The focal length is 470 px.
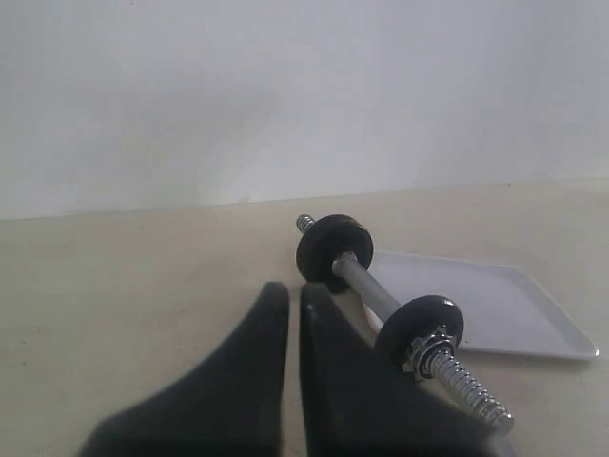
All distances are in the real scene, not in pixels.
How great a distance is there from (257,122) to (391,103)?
0.247 m

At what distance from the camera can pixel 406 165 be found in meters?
0.902

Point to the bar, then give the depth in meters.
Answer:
(366, 287), 0.473 meters

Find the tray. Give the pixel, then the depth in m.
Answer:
(514,304), 0.578 m

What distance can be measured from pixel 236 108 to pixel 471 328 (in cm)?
42.8

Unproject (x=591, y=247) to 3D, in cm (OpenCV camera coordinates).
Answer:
(47.8, 6.6, 78.3)

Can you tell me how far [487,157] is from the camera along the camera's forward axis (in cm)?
99.0

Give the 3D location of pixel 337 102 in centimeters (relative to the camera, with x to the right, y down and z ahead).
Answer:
(5.6, -16.9, 75.7)

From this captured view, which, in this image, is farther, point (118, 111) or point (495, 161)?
point (495, 161)

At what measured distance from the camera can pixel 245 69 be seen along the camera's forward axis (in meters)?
0.660

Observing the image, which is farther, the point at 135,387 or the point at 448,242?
the point at 448,242

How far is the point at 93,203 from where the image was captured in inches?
25.52

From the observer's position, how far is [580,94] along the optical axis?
1.024 m

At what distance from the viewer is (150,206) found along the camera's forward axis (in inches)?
27.21

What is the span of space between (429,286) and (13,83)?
547 mm

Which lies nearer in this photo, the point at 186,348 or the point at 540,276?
the point at 186,348

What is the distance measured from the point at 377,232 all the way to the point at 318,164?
0.539 feet

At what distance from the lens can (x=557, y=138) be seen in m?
1.064

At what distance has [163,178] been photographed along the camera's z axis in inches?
26.75
